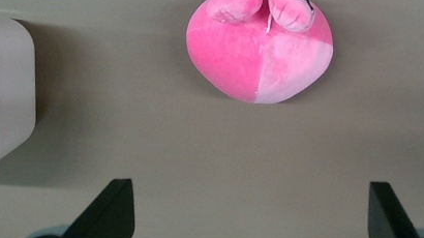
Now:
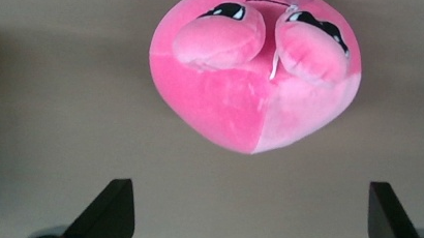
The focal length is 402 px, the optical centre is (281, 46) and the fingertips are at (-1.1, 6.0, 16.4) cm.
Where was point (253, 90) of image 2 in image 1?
[255, 40]
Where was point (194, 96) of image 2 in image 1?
[217, 51]
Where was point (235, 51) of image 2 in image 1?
[244, 2]
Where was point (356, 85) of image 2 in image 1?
[329, 53]
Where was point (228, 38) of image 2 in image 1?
out of view
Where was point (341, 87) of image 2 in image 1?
[315, 45]
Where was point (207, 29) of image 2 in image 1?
out of view
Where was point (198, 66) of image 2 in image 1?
[222, 15]
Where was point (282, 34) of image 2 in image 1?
out of view
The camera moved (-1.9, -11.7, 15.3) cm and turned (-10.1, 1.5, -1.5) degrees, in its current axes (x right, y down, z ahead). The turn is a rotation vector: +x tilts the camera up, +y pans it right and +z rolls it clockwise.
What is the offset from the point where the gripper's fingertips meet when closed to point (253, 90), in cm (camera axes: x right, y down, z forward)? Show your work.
Same point in image 1: (255, 40)
Lens distortion: small
Without the rotation = (255, 40) rotated by (10.1, -1.5, 1.5) degrees = (245, -33)
Disparity in y = -33 − 90 = -123 px
Pixels from centre = -33 − 46 = -79 px
Depth = (focal length × move down − pixels from centre × move ahead) / disparity = (402 × (-11.7) − (-79) × 15.3) / (-123) = (-4703.4 − (-1208.7)) / (-123) = -3494.7 / (-123) = 28.4 cm
Right of the camera = (x − centre x) × depth / focal length = (253 − 281) × 28.4 / 402 = -2.0 cm
Down from the camera = (y − centre y) × depth / focal length = (90 − 46) × 28.4 / 402 = 3.1 cm
Offset = (right, down, depth) − fingertips = (-2.0, 3.1, 28.4) − (-1.1, 6.0, 16.4) = (-0.9, -2.9, 12.0) cm
Would the fingertips close on that exact spot? no
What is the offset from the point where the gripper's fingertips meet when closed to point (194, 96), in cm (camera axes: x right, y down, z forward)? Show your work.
Same point in image 1: (217, 51)
Lens distortion: small
Without the rotation = (217, 51) rotated by (10.1, -1.5, 1.5) degrees = (206, -22)
Disparity in y = -22 − 96 = -118 px
Pixels from centre = -22 − 46 = -68 px
Depth = (focal length × move down − pixels from centre × move ahead) / disparity = (402 × (-11.7) − (-68) × 15.3) / (-118) = (-4703.4 − (-1040.4)) / (-118) = -3663 / (-118) = 31.0 cm
Right of the camera = (x − centre x) × depth / focal length = (194 − 281) × 31.0 / 402 = -6.7 cm
Down from the camera = (y − centre y) × depth / focal length = (96 − 46) × 31.0 / 402 = 3.9 cm
Offset = (right, down, depth) − fingertips = (-6.7, 3.9, 31.0) − (-1.1, 6.0, 16.4) = (-5.6, -2.1, 14.6) cm
Would the fingertips close on that exact spot? no
